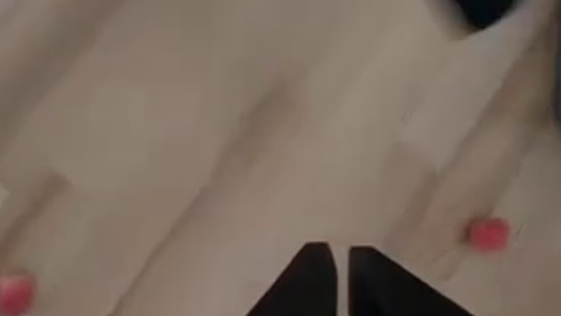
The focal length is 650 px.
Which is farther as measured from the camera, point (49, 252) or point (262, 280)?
point (262, 280)

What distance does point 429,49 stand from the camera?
1.557ft

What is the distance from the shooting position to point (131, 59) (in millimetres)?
423

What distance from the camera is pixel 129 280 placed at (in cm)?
41.6

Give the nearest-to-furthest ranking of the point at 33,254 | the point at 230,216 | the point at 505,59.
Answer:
the point at 33,254 < the point at 230,216 < the point at 505,59

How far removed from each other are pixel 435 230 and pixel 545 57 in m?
0.161

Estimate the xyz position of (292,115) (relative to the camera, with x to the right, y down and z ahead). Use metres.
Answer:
(0.008, -0.029, 0.447)

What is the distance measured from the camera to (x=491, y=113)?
1.591ft

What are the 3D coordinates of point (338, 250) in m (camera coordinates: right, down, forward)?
(0.040, 0.064, 0.452)

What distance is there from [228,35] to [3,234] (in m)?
0.192

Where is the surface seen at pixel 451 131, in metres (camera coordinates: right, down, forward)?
(0.125, -0.019, 0.476)

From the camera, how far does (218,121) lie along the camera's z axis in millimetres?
435

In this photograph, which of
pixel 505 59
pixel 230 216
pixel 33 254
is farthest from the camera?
pixel 505 59

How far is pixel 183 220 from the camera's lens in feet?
1.399

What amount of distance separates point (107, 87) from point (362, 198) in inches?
7.40

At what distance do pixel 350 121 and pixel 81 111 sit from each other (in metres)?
0.181

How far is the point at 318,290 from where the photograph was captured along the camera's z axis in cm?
8.7

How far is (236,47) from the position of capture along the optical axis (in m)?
0.440

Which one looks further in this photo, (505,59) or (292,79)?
(505,59)

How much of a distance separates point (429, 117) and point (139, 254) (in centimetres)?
22.5

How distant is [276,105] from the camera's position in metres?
0.445

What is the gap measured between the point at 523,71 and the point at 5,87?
0.367 metres

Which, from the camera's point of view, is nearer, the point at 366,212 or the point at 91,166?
the point at 91,166
